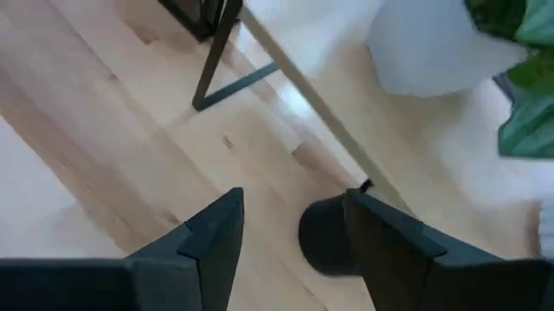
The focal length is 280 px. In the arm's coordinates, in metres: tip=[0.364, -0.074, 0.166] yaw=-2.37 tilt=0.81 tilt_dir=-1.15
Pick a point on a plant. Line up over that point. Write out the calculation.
Plant: at (522, 133)
Spot straight below the gripper: (225, 241)
Gap right in the picture ≈ 0.087 m
Gap up in the picture ≈ 0.029 m
Picture right, in the arm's axes = (cos(yaw), sin(yaw)) = (cos(-2.37), sin(-2.37)) = (-0.717, -0.697)
Picture up, in the arm's axes = (-sin(yaw), cos(yaw)) = (0.697, -0.717)
Move = gap right × picture right + gap up × picture up = 0.087 × (-0.717, -0.697) + 0.029 × (0.697, -0.717) = (-0.042, -0.081) m
Target = tip + move = (0.364, -0.074) + (-0.042, -0.081) = (0.322, -0.155) m
Length of the move = √((-0.042)² + (-0.081)²) = 0.091 m
Already lined up (within 0.02 m)? 0.091 ≥ 0.02, so no
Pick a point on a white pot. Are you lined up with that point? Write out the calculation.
White pot: at (435, 56)
Spot straight below the gripper: (225, 241)
Gap right in the picture ≈ 0.090 m
Gap up in the picture ≈ 0.095 m
Picture right, in the arm's axes = (cos(yaw), sin(yaw)) = (cos(-2.37), sin(-2.37)) = (-0.717, -0.697)
Picture up, in the arm's axes = (-sin(yaw), cos(yaw)) = (0.697, -0.717)
Move = gap right × picture right + gap up × picture up = 0.090 × (-0.717, -0.697) + 0.095 × (0.697, -0.717) = (0.002, -0.131) m
Target = tip + move = (0.364, -0.074) + (0.002, -0.131) = (0.366, -0.205) m
Length of the move = √(0.002² + (-0.131)²) = 0.131 m
Lined up (within 0.02 m)? 0.131 ≥ 0.02, so no
